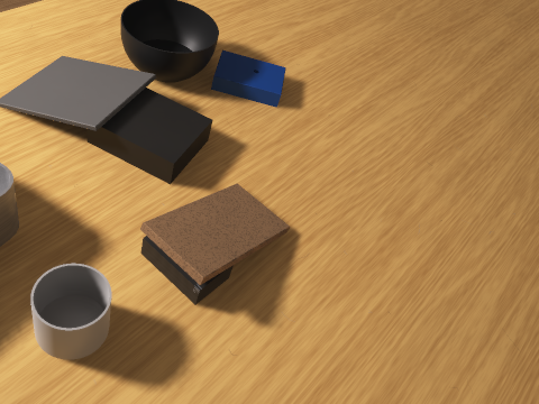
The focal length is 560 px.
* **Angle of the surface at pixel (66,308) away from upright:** 90°
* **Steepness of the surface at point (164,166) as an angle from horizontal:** 89°
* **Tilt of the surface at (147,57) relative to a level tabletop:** 84°
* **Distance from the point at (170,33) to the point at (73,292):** 28.3 centimetres
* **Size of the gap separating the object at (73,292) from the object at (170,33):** 20.6 centimetres
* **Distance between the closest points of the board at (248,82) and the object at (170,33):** 0.9 centimetres
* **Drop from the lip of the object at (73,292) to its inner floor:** 3.1 centimetres
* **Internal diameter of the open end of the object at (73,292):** 3.9 centimetres
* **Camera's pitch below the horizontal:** 46°
